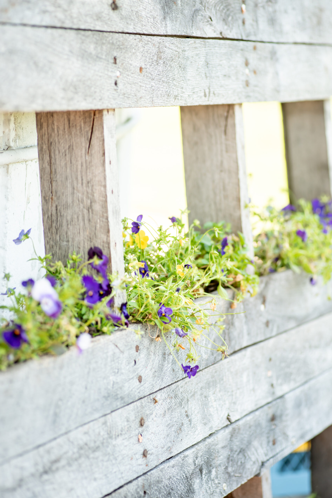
depth of the violet flower at (47, 298) 79.7 centimetres.
Relative to the camera, is the weathered wooden plank at (79, 184) nearer than the point at (21, 396)? No.
i need the depth for the point at (165, 44) 97.9 centimetres or so.
What depth would a depth sensor at the camera report for the point at (198, 79)? 103.7 centimetres, roughly.
